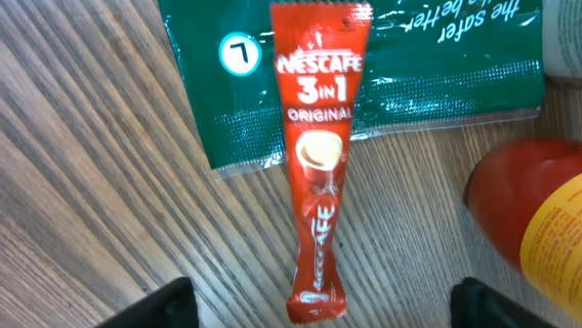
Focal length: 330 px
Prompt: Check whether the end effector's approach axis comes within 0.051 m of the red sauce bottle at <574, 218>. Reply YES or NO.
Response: NO

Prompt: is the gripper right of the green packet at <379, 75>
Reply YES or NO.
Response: NO

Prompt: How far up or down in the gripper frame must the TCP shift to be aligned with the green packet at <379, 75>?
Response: up 0.051 m

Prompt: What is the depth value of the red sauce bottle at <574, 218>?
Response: about 0.109 m

